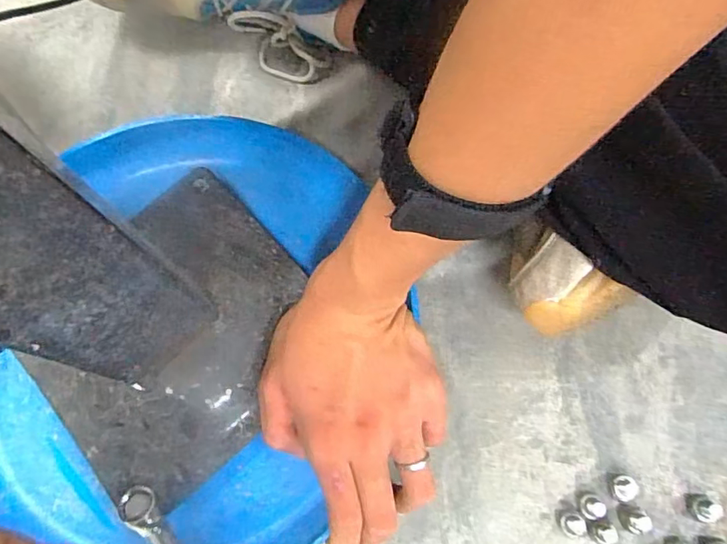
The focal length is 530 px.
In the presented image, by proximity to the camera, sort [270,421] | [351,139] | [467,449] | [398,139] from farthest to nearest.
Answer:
[351,139] → [467,449] → [270,421] → [398,139]

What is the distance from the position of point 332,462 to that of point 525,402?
0.424 feet

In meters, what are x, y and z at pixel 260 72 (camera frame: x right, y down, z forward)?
(-0.079, -0.154, 0.407)

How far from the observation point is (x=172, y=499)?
0.295 metres

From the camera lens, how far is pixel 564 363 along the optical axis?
0.333m

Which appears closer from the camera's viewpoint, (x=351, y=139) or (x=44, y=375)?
(x=44, y=375)

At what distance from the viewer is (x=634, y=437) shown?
0.318 metres

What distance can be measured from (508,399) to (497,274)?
80 mm

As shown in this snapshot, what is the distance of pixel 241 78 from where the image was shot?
40.8 centimetres

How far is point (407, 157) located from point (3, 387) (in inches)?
11.78

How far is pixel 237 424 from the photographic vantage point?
0.993 ft

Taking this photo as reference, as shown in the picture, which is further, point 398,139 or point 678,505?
point 678,505

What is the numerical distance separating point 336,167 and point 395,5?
0.107m

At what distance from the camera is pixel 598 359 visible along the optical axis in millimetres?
334

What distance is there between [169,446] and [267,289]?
0.343ft

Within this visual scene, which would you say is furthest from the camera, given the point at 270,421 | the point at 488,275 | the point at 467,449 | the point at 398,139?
the point at 488,275

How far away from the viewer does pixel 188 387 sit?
30.0cm

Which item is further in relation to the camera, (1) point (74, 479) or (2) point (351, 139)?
(2) point (351, 139)

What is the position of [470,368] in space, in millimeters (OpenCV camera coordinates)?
(68, 61, 333)

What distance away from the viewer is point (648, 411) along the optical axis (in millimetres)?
323

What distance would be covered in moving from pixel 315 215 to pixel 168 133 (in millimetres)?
125

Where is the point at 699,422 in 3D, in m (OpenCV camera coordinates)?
(0.203, 0.091, 0.318)

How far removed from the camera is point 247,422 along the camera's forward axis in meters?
0.303
